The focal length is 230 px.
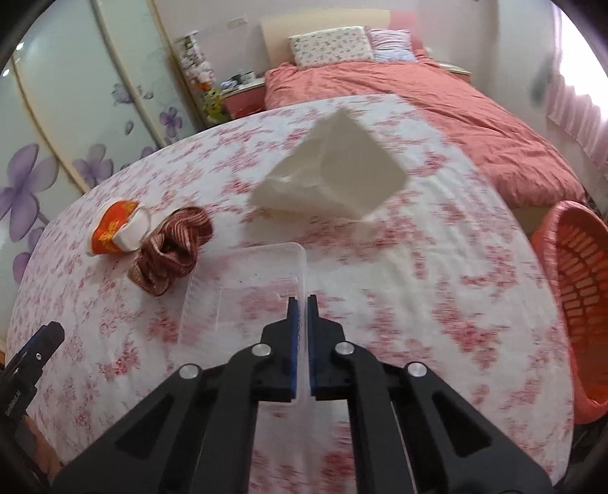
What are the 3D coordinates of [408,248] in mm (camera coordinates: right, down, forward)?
(77, 0, 159)

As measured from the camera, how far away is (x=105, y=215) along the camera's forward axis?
213 millimetres

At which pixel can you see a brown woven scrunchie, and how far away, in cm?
(171, 251), 14.7 cm

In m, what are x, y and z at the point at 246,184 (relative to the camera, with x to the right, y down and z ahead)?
(-0.060, -0.069, 0.239)

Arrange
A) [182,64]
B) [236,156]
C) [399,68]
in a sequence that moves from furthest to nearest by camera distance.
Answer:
[182,64] → [399,68] → [236,156]

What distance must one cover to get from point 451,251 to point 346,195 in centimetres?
9.0

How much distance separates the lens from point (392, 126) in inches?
10.29

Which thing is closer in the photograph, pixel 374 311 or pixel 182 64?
pixel 374 311

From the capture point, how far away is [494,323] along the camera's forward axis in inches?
4.36

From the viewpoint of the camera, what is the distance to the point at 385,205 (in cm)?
18.5

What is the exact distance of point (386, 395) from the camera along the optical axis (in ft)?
0.174

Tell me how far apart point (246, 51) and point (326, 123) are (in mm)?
2312

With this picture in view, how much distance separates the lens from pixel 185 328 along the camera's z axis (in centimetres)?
15.3

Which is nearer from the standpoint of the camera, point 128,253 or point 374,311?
point 374,311

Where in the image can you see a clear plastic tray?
(243, 289)

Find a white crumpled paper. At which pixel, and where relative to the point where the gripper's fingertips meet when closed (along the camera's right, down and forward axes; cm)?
[331,179], offset (2.0, -8.6, 3.4)

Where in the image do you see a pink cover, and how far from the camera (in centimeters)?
[418, 99], 90.6 centimeters

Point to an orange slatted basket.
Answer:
(578, 289)

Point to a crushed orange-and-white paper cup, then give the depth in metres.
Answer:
[114, 232], 0.201 metres

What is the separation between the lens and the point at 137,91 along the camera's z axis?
3.467ft

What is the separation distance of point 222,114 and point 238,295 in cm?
230.9

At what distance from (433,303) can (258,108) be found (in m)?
2.098

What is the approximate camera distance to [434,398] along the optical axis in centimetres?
5.1
